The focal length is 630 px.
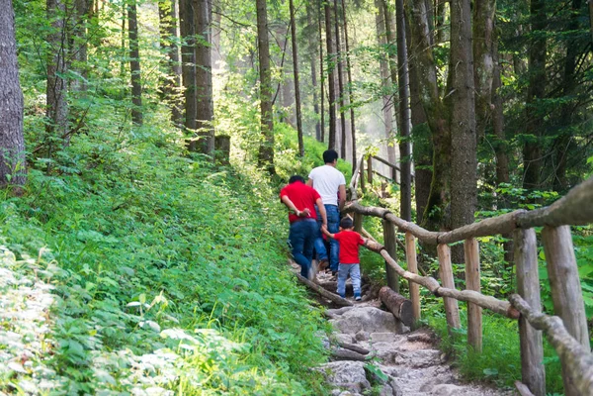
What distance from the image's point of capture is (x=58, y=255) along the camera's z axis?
5.02m

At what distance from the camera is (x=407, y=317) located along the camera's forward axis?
815cm

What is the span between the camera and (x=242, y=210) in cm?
1268

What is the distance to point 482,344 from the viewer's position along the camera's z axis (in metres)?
5.95

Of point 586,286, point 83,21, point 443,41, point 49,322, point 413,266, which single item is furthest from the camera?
point 443,41

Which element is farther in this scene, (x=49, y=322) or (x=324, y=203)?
(x=324, y=203)

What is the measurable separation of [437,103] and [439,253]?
6.06 meters

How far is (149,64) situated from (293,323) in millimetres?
11817

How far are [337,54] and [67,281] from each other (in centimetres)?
1485

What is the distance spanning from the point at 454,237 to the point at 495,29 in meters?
8.52

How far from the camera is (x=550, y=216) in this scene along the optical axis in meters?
3.49

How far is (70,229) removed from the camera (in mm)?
6227

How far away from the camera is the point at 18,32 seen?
875cm

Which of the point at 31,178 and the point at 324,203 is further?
the point at 324,203

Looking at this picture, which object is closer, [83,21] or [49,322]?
[49,322]

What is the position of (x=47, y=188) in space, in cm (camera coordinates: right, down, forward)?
(-275, -10, 695)

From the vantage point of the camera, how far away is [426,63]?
12.3 m

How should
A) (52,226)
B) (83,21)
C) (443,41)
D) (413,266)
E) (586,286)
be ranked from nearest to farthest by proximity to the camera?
(586,286) < (52,226) < (413,266) < (83,21) < (443,41)

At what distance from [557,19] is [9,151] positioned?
13.1 metres

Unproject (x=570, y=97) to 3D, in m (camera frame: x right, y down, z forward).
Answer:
(6.05, -2.21, 13.83)

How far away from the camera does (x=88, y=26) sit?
917cm

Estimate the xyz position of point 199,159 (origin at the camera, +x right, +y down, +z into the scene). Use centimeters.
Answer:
(-236, -92, 1522)

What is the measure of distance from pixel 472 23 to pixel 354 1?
19.3 m
